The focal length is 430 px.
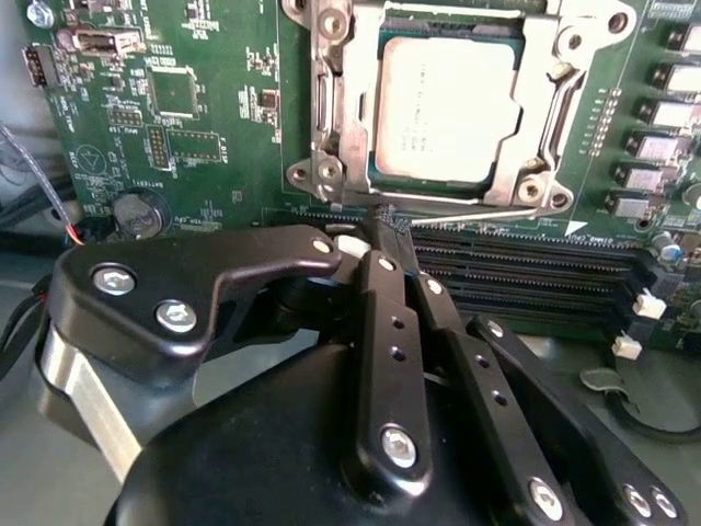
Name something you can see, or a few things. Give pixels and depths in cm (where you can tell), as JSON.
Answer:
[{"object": "thin wire locking lever", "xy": [470, 217]}, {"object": "cpu cover", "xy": [538, 115], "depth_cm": 13.4}]

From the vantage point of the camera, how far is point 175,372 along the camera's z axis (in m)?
0.07

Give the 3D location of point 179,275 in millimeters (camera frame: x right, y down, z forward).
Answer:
(-32, 3, 82)

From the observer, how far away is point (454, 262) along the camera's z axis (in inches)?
6.73

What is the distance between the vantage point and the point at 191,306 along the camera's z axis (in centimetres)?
7.6

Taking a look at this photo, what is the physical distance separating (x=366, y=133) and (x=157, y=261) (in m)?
0.09

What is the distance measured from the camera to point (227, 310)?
0.10 metres

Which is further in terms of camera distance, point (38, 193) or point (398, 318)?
point (38, 193)

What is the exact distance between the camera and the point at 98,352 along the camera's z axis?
2.75 inches

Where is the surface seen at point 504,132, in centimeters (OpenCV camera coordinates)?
(4.9, -4.1, 13.7)

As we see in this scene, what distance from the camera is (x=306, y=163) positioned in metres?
0.16

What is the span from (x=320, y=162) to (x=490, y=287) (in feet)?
0.28

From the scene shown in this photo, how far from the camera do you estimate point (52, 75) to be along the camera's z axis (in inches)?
5.98

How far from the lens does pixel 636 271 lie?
0.16 meters

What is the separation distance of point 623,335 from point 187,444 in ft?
0.54

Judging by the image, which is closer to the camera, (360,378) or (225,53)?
(360,378)

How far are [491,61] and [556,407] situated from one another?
0.10 meters

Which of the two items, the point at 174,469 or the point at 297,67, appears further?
the point at 297,67
